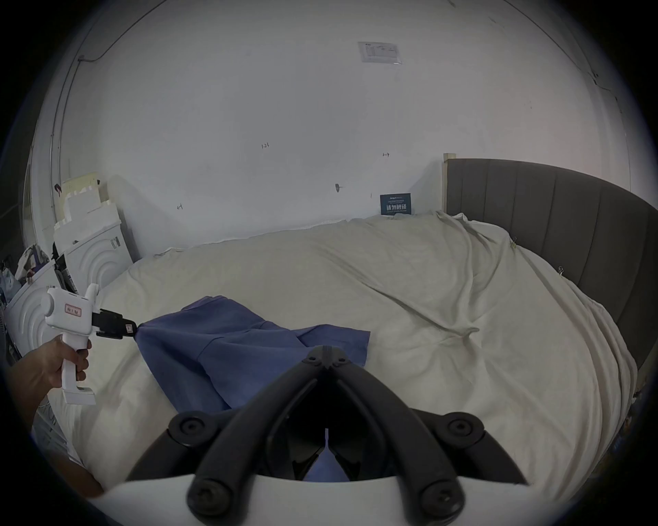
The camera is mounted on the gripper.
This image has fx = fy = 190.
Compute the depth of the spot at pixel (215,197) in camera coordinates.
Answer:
94.1 centimetres
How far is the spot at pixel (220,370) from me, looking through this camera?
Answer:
20.5 centimetres
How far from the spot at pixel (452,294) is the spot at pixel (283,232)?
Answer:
75.0 centimetres
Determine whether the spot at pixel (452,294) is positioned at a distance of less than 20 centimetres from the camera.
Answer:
no
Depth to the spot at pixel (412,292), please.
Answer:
37.1 centimetres
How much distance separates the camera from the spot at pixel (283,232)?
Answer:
88.9 centimetres
